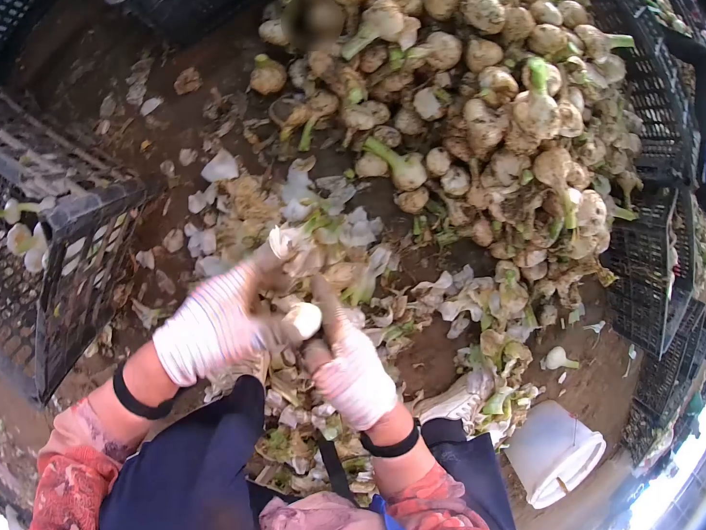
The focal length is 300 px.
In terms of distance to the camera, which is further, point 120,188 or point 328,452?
point 328,452

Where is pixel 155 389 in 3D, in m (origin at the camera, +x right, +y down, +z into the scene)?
(-0.177, 0.115, 0.208)

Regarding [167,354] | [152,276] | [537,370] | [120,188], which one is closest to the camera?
[167,354]

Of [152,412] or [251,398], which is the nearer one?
[152,412]

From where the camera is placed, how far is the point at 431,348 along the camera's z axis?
55.7cm

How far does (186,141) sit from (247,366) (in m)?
0.36

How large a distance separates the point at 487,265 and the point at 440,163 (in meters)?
0.23

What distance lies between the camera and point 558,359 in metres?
0.57

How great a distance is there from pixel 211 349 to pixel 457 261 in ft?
1.40

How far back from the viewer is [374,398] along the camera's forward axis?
26.7 centimetres

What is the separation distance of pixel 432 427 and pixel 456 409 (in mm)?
61

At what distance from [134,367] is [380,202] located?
40.5 cm

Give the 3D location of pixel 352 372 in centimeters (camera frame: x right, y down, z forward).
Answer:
(0.1, 10.1, 26.6)

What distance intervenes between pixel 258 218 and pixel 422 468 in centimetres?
39.7

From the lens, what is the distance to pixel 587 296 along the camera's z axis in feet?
1.98

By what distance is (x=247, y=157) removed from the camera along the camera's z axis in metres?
0.41

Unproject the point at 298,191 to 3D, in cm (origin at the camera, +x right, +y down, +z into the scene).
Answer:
(-8.0, -10.8, 42.1)

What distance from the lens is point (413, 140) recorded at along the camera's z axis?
431mm

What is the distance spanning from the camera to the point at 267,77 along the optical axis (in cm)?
33.6

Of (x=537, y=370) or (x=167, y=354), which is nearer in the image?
(x=167, y=354)

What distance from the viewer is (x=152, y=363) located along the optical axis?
8.43 inches

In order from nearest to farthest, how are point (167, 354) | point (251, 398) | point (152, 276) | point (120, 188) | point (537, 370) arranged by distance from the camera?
point (167, 354)
point (120, 188)
point (251, 398)
point (152, 276)
point (537, 370)

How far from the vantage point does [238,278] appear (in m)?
0.26
